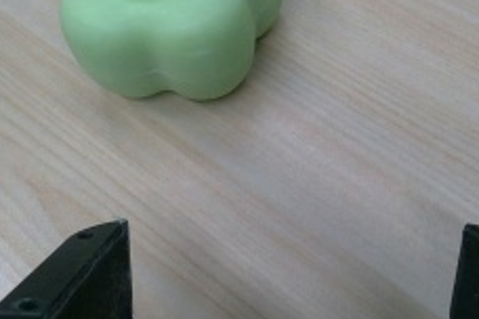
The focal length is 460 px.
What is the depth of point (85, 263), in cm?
7.5
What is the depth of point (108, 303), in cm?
8.1
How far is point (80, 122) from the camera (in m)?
0.144
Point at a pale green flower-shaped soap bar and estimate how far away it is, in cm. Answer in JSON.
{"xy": [164, 19], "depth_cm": 11.3}
